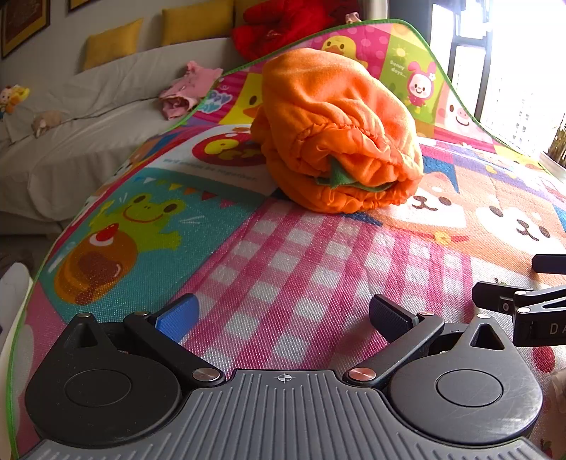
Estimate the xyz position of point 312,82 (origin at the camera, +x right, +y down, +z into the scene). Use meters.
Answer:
(0.024, -0.127, 0.196)

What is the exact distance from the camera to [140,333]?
0.245 feet

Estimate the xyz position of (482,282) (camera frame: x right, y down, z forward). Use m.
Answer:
(0.137, 0.033, 0.142)

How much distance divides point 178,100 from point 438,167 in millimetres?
819

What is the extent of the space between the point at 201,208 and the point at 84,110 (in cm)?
151.1

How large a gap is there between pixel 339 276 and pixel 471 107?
3.34 meters

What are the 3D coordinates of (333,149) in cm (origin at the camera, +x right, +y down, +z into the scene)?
(3.4, -5.8, 17.2)

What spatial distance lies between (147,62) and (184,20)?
1.004 feet

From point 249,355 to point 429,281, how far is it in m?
0.13

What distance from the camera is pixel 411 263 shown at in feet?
0.60

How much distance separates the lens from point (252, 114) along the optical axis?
689 mm

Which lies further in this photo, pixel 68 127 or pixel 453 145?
pixel 68 127

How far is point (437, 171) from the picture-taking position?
0.30 m

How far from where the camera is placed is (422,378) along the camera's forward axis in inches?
2.18

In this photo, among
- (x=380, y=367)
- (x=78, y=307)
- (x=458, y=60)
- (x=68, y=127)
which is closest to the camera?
(x=380, y=367)

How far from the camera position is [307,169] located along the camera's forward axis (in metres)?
0.20

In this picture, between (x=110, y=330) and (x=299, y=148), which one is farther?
(x=299, y=148)

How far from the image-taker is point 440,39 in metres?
2.30

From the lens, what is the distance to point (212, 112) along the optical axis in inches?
27.99

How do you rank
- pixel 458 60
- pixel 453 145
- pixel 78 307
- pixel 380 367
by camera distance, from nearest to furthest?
pixel 380 367
pixel 78 307
pixel 453 145
pixel 458 60

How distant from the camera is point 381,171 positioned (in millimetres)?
184

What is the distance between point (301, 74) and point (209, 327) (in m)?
0.21
